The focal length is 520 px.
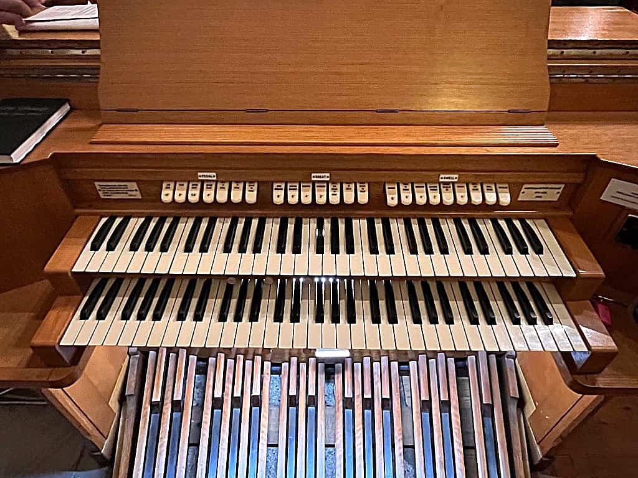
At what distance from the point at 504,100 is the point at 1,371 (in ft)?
4.30

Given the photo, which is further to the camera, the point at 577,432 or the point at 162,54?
the point at 577,432

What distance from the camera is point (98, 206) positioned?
4.11 feet

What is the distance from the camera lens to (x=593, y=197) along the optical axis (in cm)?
118

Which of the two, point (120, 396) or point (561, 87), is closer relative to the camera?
point (561, 87)

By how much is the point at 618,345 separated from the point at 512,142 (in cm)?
58

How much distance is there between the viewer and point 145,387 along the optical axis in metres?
1.72

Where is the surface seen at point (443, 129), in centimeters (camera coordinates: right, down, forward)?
(29, -26, 120)

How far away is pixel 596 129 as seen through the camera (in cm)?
122

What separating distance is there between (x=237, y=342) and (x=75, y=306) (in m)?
0.37

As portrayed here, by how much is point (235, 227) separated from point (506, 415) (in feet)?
3.69

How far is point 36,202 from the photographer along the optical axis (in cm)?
119

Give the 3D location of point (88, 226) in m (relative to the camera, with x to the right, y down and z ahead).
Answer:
(-0.54, -0.03, 1.21)

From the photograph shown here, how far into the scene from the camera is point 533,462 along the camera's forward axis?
1656mm

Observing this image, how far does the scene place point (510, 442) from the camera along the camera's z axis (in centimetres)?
166

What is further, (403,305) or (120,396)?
(120,396)

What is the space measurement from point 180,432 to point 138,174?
911mm

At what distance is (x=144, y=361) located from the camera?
1.78 meters

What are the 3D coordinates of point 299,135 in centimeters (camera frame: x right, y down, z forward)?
(-4, -24, 118)

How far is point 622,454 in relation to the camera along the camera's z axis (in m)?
1.68

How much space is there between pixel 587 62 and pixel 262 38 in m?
0.77
